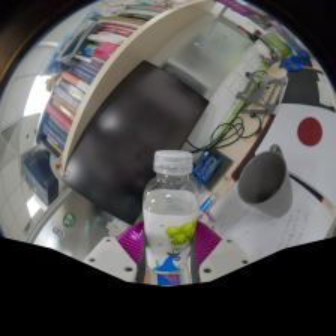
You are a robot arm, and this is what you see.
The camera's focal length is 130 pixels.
Can you tell how far the black monitor @ (128, 135) is from the camera?
=> It's about 0.398 meters away.
how far point (164, 87) from the grey cup @ (263, 180)
=> Estimated: 0.417 meters.
what's the real distance point (240, 204) to the black monitor @ (128, 135)
=> About 0.377 meters, straight-line.
Which one is more distant from the lens: the grey cup @ (263, 180) or point (164, 87)?
=> Point (164, 87), by depth.
